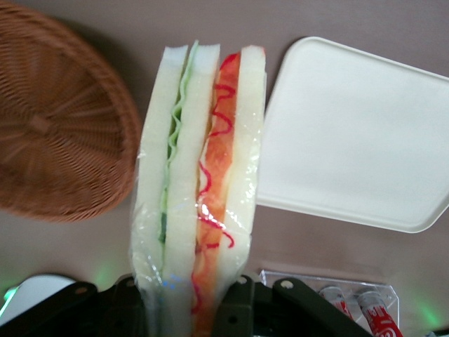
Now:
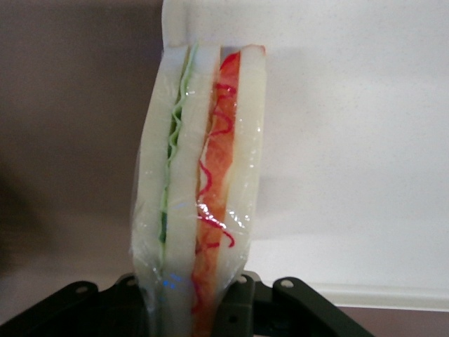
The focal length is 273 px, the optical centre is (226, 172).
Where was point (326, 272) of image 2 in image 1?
[314, 195]
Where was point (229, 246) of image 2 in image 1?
moved
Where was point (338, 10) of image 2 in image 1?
[348, 67]
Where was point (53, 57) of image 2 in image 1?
hidden
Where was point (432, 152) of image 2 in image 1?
[372, 133]
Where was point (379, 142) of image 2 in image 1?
[353, 124]
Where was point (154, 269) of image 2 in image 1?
moved
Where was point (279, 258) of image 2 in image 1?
[293, 182]
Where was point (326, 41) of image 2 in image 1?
[342, 77]
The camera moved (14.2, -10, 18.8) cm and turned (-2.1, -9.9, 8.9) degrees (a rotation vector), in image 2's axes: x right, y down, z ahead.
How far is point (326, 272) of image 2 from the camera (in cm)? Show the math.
Same point in image 1: (314, 195)
Lens distortion: small
Without the rotation = (314, 195) rotated by (2.1, 9.9, -8.9) degrees = (371, 168)
Disparity in y = 168 - 272 = -104 px
Pixels from centre = 168 - 172 = -4 px
Depth = (focal length · move down - pixels from centre · move ahead) / disparity = (273 · (-10) - (-4) · 18.8) / (-104) = (-2730 - (-75.2)) / (-104) = -2654.8 / (-104) = 25.5 cm
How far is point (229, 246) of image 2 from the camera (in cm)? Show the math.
Same point in image 1: it moved, so can't triangulate
Depth by eye ≈ 10.5 cm
